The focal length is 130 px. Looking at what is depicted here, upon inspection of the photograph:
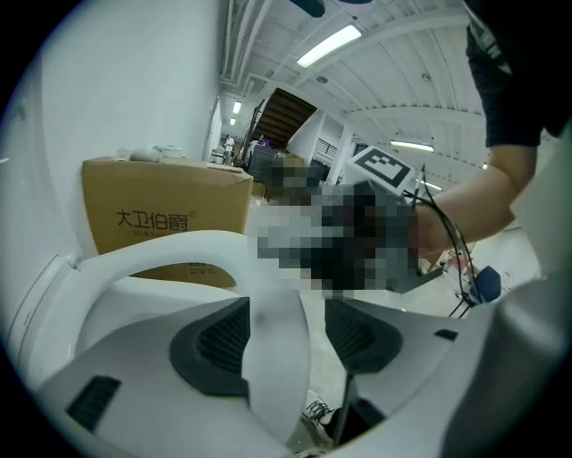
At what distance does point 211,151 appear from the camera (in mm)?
4056

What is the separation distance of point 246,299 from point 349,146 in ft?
14.99

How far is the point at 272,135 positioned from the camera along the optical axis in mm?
3915

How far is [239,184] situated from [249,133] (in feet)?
14.77

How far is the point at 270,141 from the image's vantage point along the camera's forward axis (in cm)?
417.3

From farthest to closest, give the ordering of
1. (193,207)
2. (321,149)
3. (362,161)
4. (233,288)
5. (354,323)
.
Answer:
1. (321,149)
2. (233,288)
3. (193,207)
4. (362,161)
5. (354,323)

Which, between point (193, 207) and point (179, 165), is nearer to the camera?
point (179, 165)

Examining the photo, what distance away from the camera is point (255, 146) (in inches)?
108.65

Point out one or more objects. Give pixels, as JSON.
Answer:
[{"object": "seat", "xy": [179, 250]}]

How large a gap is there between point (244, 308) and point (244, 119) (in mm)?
5772

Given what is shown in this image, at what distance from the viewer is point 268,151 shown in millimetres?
2916

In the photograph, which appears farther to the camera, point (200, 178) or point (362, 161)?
point (200, 178)

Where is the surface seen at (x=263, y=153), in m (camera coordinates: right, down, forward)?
(-0.600, -1.792, 2.890)

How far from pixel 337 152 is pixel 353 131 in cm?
91.2

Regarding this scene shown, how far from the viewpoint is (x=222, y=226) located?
58.0 centimetres

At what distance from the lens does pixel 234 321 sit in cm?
5.6

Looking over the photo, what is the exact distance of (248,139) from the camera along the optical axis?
384.9 centimetres

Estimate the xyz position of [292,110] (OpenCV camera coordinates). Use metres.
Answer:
(0.108, -3.332, 3.040)
